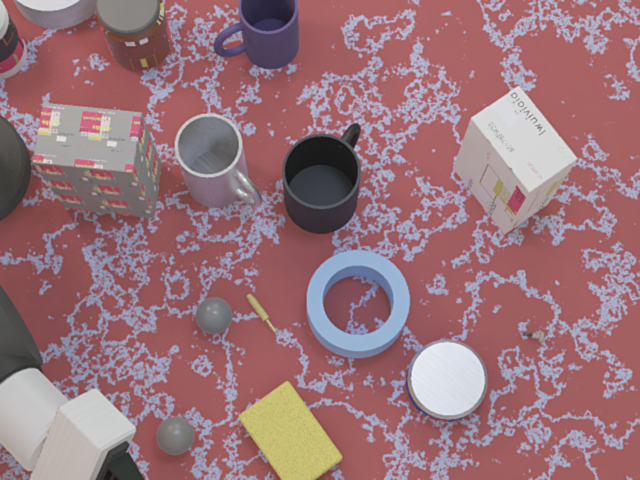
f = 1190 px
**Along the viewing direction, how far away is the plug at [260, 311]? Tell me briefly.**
1.30 m from the camera.

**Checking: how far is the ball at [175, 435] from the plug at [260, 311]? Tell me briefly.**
Close to 0.16 m.

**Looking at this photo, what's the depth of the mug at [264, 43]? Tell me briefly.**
About 1.31 m from the camera.

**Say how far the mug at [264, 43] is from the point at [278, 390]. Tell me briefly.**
They're about 0.38 m apart.

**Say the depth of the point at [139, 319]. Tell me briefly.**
1.30 m or so.

